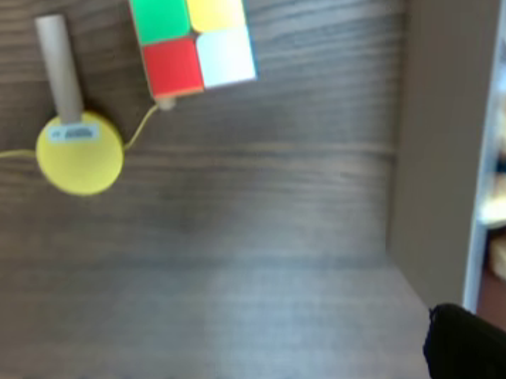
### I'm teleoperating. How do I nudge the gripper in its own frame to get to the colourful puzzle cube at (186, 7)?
0.8 cm to the left / 4.2 cm up / 14.0 cm forward

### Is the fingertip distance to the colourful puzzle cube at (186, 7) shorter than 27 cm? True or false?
True

